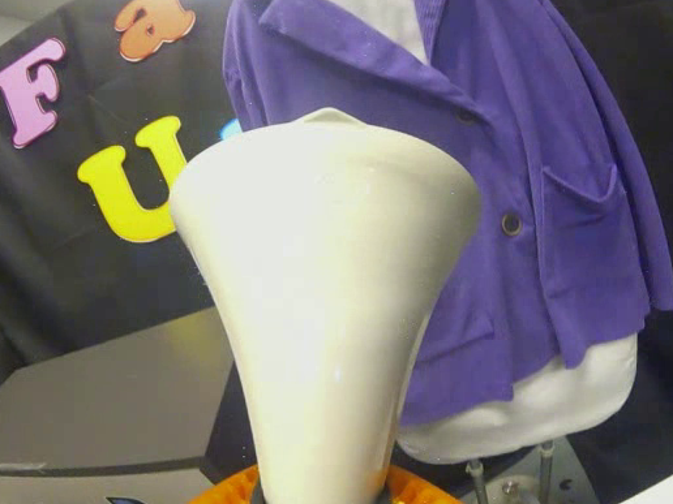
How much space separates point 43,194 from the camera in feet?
2.423

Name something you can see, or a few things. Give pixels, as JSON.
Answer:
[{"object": "purple jacket", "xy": [513, 190]}, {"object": "steamer", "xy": [324, 319]}]

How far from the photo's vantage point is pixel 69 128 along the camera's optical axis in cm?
71.5

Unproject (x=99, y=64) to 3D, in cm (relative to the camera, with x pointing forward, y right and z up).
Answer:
(68.7, -46.4, 44.6)

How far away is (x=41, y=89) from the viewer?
0.681 m

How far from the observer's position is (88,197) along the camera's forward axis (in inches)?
29.90

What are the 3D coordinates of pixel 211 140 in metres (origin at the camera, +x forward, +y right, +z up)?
(0.767, -0.234, 0.249)

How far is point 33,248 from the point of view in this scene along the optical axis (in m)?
0.759

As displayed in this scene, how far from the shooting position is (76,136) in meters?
0.722

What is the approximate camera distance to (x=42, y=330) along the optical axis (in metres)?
0.801

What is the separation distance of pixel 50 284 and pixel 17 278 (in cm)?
8.6

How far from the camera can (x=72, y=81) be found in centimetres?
68.7
